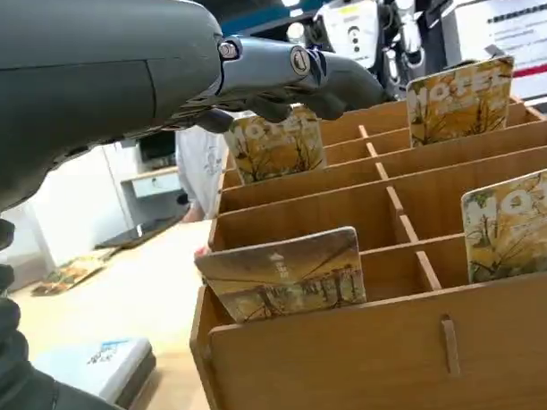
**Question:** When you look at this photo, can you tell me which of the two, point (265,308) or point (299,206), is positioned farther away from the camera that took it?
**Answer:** point (299,206)

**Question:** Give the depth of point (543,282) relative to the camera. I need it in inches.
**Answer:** 5.5

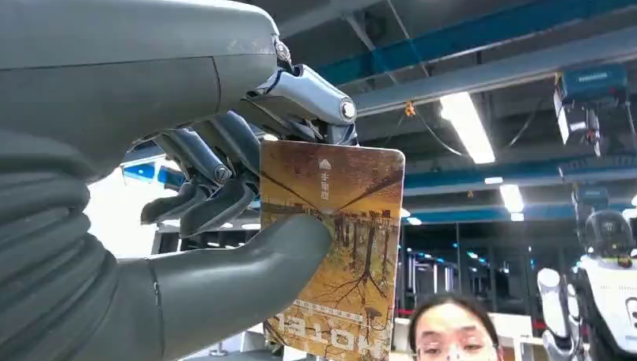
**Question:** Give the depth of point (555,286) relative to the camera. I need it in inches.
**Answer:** 61.2

